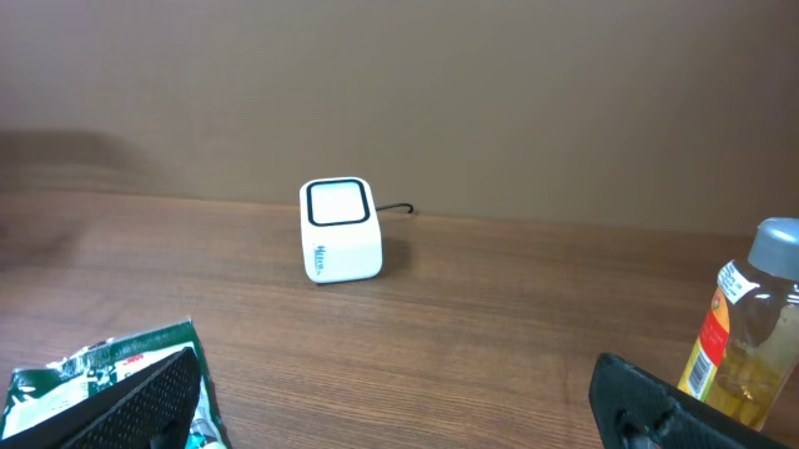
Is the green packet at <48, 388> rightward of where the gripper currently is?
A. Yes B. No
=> B. No
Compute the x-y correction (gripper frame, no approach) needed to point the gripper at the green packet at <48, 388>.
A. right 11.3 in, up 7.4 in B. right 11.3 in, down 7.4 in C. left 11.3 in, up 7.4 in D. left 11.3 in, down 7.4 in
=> D. left 11.3 in, down 7.4 in
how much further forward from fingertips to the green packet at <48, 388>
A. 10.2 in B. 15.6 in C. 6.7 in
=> C. 6.7 in
